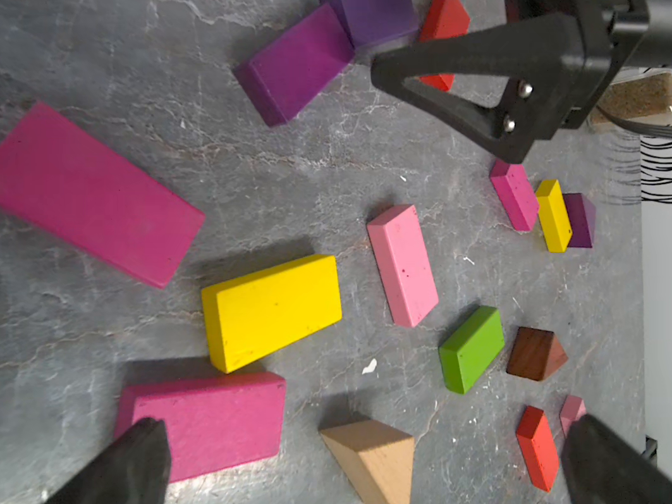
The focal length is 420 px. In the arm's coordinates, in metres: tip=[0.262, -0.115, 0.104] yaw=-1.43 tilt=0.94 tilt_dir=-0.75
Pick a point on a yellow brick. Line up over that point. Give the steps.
Yellow brick: pixel (263, 309)
Spot straight below the gripper: (176, 348)
Gap right in the image ≈ 0.028 m
Gap up in the image ≈ 0.011 m
Image right, in the arm's axes = (cos(yaw), sin(yaw)) = (cos(-1.43), sin(-1.43)) = (0.140, -0.990)
Image up, in the arm's axes = (-sin(yaw), cos(yaw)) = (0.990, 0.140)
Move = gap right × image right + gap up × image up = 0.028 × (0.140, -0.990) + 0.011 × (0.990, 0.140) = (0.015, -0.026) m
Target = tip + move = (0.262, -0.115) + (0.015, -0.026) = (0.277, -0.141) m
Distance to move = √(0.015² + (-0.026)²) = 0.030 m
Already lined up (within 0.02 m)? 0.030 ≥ 0.02, so no
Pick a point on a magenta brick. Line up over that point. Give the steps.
Magenta brick: pixel (301, 61)
Spot straight below the gripper: (176, 348)
Gap right in the image ≈ 0.047 m
Gap up in the image ≈ 0.112 m
Image right, in the arm's axes = (cos(yaw), sin(yaw)) = (cos(-1.43), sin(-1.43)) = (0.140, -0.990)
Image up, in the arm's axes = (-sin(yaw), cos(yaw)) = (0.990, 0.140)
Move = gap right × image right + gap up × image up = 0.047 × (0.140, -0.990) + 0.112 × (0.990, 0.140) = (0.117, -0.031) m
Target = tip + move = (0.262, -0.115) + (0.117, -0.031) = (0.379, -0.146) m
Distance to move = √(0.117² + (-0.031)²) = 0.121 m
Already lined up (within 0.02 m)? 0.121 ≥ 0.02, so no
